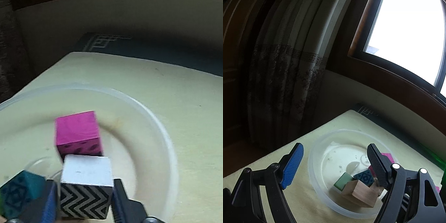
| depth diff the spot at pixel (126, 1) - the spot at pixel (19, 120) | 13.8 cm. |
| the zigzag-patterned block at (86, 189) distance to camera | 9.9 cm. |
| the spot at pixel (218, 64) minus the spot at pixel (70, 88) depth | 5.7 cm. |
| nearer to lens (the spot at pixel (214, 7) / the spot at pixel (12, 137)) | The spot at pixel (12, 137). |
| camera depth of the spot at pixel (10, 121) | 21.5 cm. |
